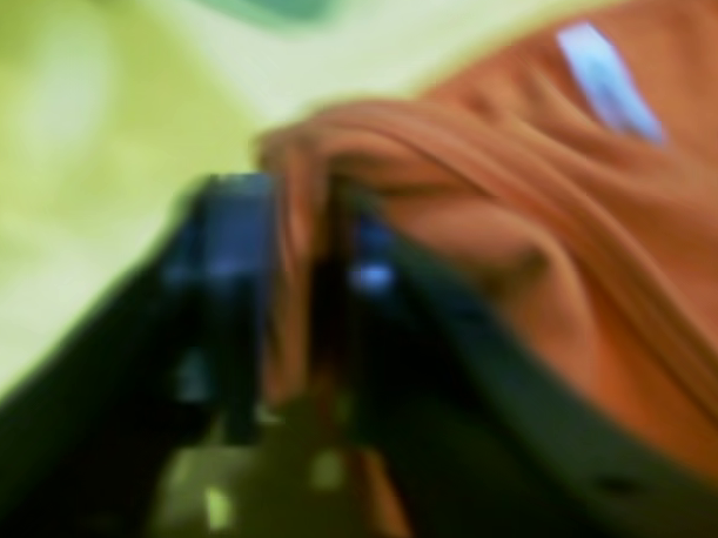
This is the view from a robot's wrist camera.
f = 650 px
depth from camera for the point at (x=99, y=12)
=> Maybe 7.5 inches.
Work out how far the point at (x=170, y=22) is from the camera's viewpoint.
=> 7.7 inches, roughly.
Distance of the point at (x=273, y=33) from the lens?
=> Around 7.9 inches.
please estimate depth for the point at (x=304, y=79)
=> Around 7.9 inches.
